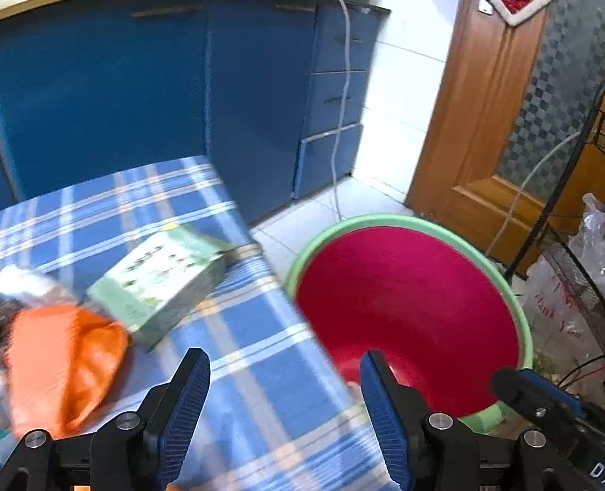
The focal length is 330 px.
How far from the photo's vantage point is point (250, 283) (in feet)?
0.799

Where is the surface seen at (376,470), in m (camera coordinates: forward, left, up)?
(0.149, -0.043, -0.122)

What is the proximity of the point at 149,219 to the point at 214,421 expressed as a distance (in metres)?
0.198

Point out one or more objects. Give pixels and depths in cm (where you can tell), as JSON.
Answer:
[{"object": "wooden door", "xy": [538, 90], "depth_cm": 78.2}, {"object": "orange wrapper", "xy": [64, 365], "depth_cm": 14.5}, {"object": "blue plaid tablecloth", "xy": [242, 332], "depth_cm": 21.1}, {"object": "green box", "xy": [161, 279], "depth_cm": 20.4}, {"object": "white cable", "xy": [341, 117]}]

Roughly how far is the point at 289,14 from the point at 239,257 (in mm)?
777

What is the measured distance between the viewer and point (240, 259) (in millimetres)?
261

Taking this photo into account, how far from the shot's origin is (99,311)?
18.6cm

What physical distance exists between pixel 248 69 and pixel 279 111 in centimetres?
19.5

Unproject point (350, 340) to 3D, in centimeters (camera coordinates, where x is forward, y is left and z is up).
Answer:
(45.6, -7.0, -13.4)

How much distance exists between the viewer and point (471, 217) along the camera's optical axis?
1143 mm

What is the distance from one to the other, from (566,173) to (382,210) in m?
0.949

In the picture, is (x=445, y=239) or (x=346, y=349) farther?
(x=346, y=349)

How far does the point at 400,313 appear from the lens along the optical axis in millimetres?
422

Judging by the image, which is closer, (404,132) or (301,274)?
(301,274)

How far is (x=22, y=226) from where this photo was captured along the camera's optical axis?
26.2 cm

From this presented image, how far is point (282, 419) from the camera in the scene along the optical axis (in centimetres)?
16.9

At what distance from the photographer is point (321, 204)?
4.260 feet

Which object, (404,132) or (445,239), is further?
(404,132)
